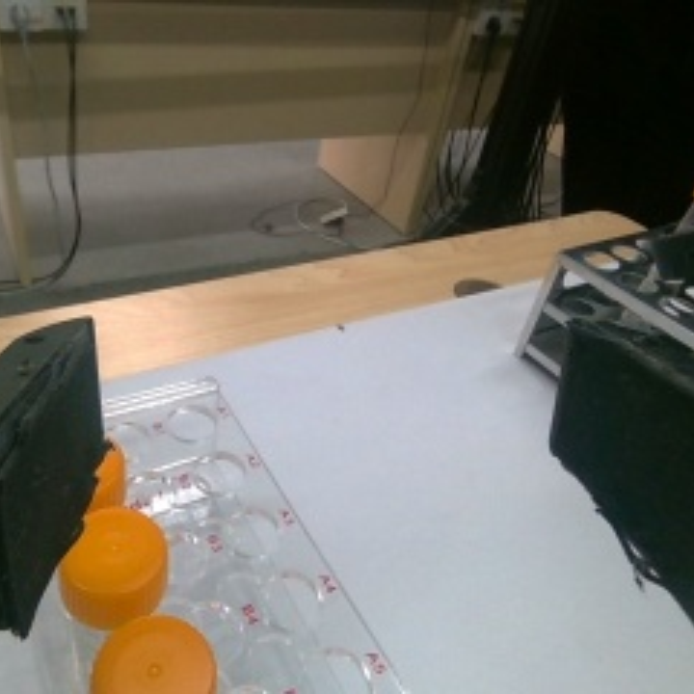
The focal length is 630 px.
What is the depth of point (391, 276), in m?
0.492
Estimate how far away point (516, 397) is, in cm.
35.6
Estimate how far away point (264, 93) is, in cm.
150.7
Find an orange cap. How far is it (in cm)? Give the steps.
Location: (154, 657)
Endpoints: (99, 654), (212, 654)
Apparent span = 212 - 99 = 113 px
Actual span: about 1.9 cm
Distance = focal length * actual span / apparent span = 630 * 1.9 / 113 = 10.6 cm
